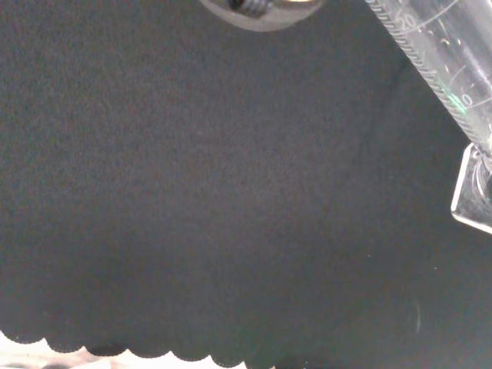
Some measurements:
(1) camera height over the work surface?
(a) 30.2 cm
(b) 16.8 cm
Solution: (a)
